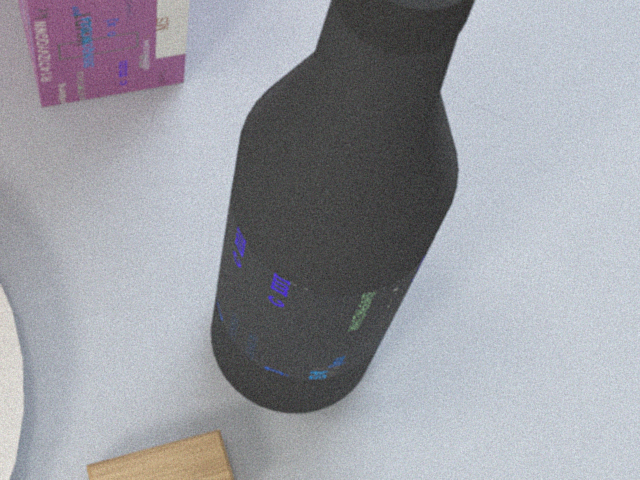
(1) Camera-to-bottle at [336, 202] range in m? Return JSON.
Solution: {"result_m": 0.319}
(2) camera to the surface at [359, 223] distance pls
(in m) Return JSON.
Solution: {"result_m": 0.323}
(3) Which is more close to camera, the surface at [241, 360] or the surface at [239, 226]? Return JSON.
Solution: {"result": "surface at [239, 226]"}
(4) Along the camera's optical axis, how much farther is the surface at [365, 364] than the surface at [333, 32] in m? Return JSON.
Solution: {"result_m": 0.156}
